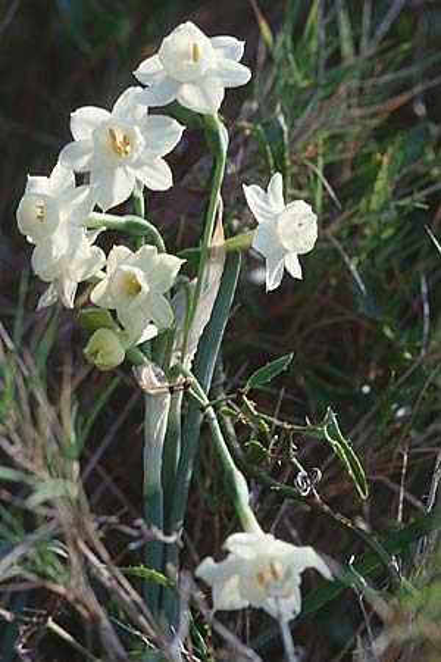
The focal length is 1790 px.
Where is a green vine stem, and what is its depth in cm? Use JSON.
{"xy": [309, 500], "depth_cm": 50.3}
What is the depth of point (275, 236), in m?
0.507
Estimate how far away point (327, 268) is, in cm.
69.3
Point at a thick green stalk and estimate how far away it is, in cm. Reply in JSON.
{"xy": [196, 414], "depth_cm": 52.5}
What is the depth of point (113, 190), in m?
0.497
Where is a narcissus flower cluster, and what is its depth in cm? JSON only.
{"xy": [153, 269], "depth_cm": 49.2}
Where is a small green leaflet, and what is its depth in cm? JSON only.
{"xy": [344, 452], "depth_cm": 49.5}
